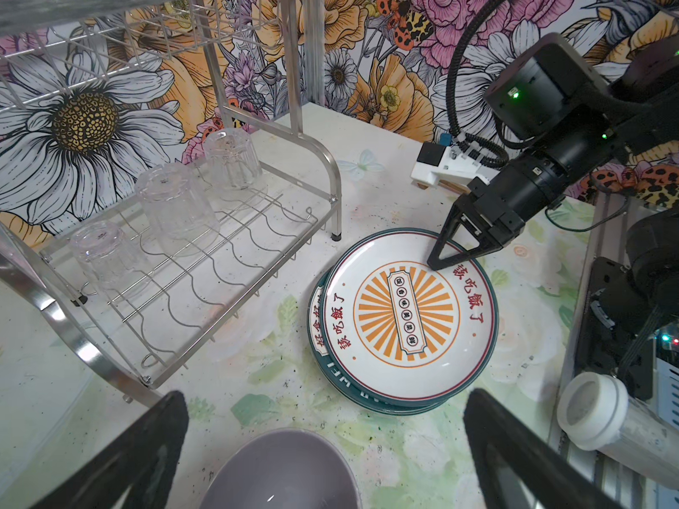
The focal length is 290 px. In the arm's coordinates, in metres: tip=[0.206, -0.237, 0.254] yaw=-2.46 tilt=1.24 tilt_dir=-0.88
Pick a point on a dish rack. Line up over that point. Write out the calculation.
Dish rack: pixel (135, 334)
Going straight down, the gripper lands at: (327, 487)
Offset right in the picture ≈ -0.249 m
Offset up in the picture ≈ 0.155 m
Picture right, in the arm's axes = (cos(yaw), sin(yaw)) = (cos(-2.46), sin(-2.46)) = (-0.777, -0.630)
Picture up, in the arm's axes = (-sin(yaw), cos(yaw)) = (0.630, -0.777)
Move = offset right × picture right + offset up × picture up = -0.249 × (-0.777, -0.630) + 0.155 × (0.630, -0.777) = (0.291, 0.036) m
Target = tip + move = (0.206, -0.237) + (0.291, 0.036) = (0.497, -0.201) m
Distance to move = √(0.291² + 0.036²) = 0.293 m
Lined up to begin with (within 0.02 m)? 0.293 ≥ 0.02, so no
